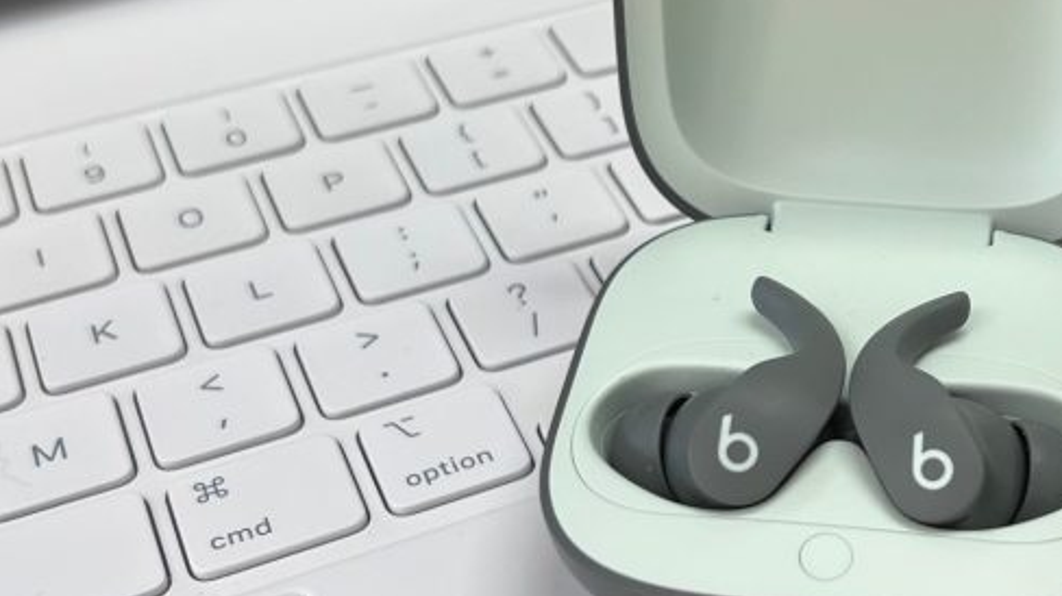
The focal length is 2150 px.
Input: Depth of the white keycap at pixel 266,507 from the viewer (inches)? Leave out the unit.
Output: 8.9
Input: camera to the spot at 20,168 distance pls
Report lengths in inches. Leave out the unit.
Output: 10.7
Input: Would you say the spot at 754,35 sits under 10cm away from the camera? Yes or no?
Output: No.
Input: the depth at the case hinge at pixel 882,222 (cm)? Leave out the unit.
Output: 23.4
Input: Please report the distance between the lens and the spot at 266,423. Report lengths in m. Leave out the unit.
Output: 0.235
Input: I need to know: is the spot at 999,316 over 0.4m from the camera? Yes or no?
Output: No.
